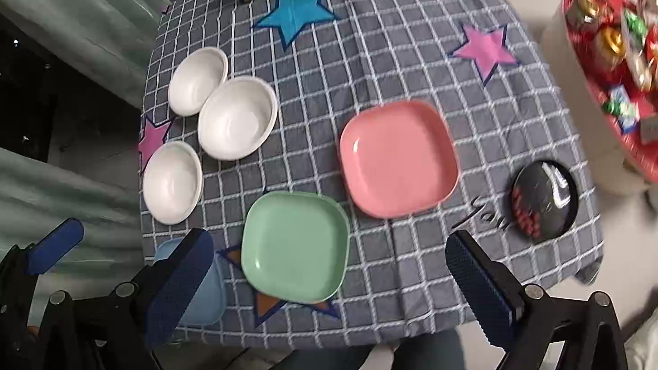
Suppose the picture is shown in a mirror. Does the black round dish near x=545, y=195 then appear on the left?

yes

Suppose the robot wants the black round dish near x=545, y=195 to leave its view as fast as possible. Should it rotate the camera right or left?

left

